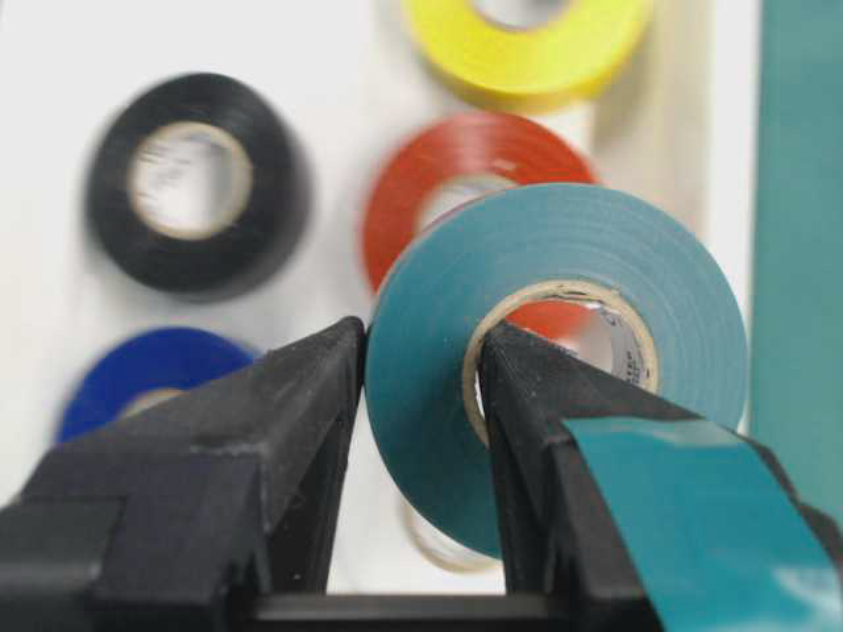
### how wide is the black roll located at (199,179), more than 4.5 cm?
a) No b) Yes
b) Yes

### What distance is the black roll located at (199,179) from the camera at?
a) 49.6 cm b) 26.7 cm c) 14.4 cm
b) 26.7 cm

